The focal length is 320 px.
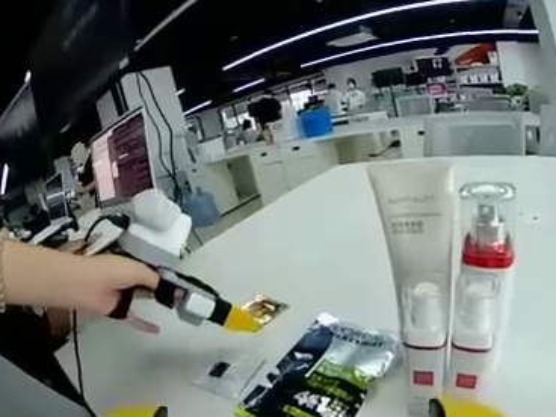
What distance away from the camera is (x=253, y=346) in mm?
344

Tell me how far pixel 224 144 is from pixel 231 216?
974 mm

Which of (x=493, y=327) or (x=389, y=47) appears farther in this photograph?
(x=389, y=47)

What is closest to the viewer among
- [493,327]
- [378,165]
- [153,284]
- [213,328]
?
[493,327]

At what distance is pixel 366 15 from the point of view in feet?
13.24

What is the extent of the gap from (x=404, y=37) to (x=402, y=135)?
3730mm

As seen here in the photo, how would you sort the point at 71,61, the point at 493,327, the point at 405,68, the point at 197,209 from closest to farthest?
1. the point at 493,327
2. the point at 71,61
3. the point at 197,209
4. the point at 405,68

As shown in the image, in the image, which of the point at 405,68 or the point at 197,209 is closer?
the point at 197,209

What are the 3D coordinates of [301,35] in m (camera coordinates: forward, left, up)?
(4.565, -0.323, 2.809)

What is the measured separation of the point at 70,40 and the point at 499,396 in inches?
38.25

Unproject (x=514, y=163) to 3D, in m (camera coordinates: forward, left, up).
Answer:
(0.767, -0.705, 0.171)

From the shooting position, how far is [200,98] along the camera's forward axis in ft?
18.06

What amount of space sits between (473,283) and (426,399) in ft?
0.32

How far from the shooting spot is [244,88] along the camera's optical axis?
552.2 centimetres

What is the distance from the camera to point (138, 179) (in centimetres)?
71.3

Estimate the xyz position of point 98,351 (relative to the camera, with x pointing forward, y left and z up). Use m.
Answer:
(0.422, 0.299, -0.218)

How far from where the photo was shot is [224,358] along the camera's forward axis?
0.34 meters

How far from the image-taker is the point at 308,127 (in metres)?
3.03

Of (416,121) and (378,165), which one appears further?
(416,121)

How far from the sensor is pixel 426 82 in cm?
426.4

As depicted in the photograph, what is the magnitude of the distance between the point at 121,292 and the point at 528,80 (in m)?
5.76

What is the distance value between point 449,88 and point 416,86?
53.0 centimetres

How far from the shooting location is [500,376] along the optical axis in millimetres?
194
